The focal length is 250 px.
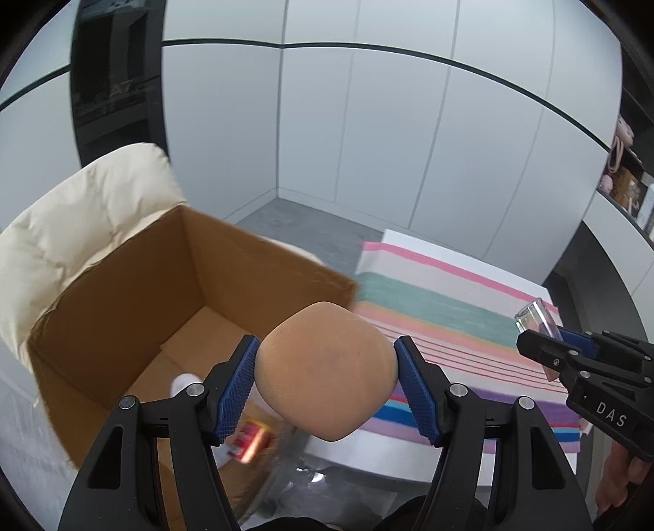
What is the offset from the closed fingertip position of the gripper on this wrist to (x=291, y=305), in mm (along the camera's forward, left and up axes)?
(187, 42, -3)

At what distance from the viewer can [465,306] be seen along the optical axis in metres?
0.460

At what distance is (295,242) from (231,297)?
0.942 metres

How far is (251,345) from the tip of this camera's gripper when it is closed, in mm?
42

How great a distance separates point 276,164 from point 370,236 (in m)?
0.757

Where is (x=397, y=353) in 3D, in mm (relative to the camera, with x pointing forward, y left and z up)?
(106, -33, -35)

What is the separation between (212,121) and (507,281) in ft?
4.163

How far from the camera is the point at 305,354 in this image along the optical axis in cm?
10.1

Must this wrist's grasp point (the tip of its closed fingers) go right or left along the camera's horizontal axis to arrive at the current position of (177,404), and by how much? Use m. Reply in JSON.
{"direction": "left", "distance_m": 0.046}

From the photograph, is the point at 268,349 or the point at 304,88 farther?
the point at 304,88

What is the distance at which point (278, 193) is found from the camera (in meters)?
1.632

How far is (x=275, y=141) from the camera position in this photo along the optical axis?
1.362m

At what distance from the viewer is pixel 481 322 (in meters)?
0.432

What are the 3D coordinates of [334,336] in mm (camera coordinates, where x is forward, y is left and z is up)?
(106, -4, -26)

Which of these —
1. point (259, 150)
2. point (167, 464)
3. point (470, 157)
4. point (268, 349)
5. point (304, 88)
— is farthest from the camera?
point (259, 150)

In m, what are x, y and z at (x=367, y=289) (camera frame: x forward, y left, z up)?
(0.470, -0.081, -0.027)

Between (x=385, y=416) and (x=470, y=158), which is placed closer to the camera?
(x=385, y=416)

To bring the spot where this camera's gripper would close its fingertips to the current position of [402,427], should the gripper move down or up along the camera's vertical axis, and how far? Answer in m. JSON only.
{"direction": "down", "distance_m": 0.174}

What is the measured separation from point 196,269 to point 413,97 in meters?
1.148

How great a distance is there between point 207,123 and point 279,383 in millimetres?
1175

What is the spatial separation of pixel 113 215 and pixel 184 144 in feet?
2.175

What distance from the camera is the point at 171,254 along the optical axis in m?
0.320

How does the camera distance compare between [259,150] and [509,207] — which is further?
[259,150]

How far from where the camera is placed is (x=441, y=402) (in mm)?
66

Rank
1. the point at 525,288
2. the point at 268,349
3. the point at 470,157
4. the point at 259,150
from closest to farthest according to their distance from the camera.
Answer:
the point at 268,349, the point at 525,288, the point at 470,157, the point at 259,150

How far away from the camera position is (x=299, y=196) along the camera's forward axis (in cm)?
156.9

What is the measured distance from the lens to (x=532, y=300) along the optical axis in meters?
0.490
